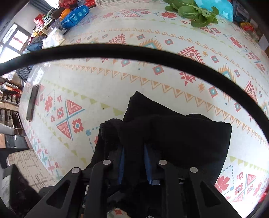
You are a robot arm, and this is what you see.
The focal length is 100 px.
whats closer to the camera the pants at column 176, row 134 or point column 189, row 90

The pants at column 176, row 134

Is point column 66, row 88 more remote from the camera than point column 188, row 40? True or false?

True

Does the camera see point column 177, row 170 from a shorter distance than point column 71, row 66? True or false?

True

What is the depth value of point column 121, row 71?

205mm

